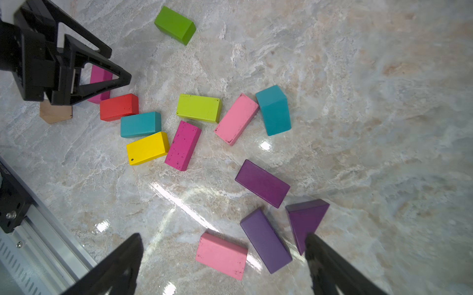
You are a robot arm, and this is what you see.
Compute the left/right, up/down and forward/back components of the move to the pink block @ (221, 255), in the hand frame. Report lengths in centimeters. Round it.
Answer: 1 centimeter to the left, 11 centimeters down and 6 centimeters forward, relative to the hand.
Sideways, where's the purple wedge compared to the fingertips, in centimeters? Round it.
Answer: Best guess: 8 centimeters to the right.
How far does the arm still need to advance before the fingertips are even with the purple block @ (265, 240), in centimeters? Round it.
Answer: I'd say 6 centimeters.
Compute the distance along the gripper's forward axis from the finger tips to the purple wedge. Report lengths in centimeters. Round it.
Answer: About 6 centimeters.
